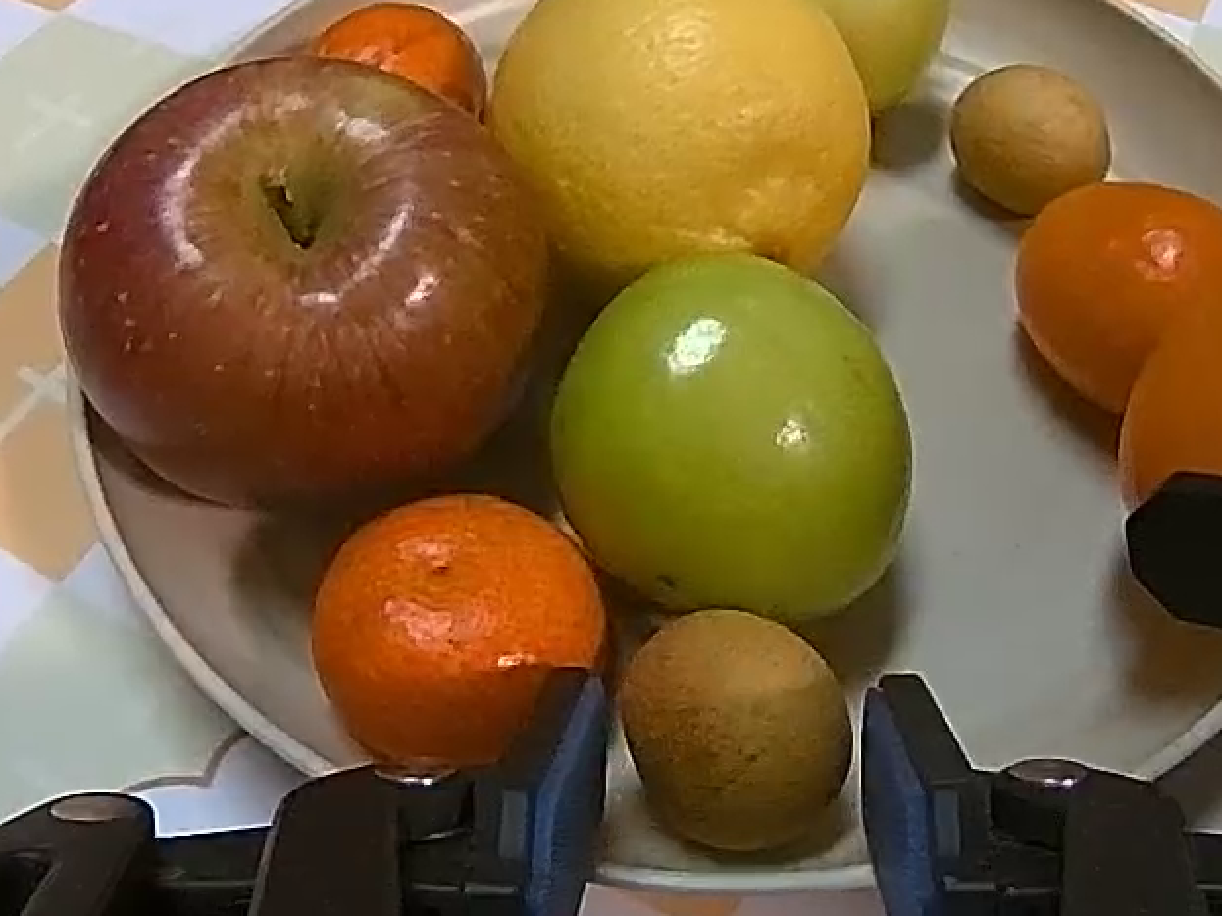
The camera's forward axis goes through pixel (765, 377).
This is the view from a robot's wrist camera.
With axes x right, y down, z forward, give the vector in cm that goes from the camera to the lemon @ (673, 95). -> (-0.7, -3.7, 19.8)
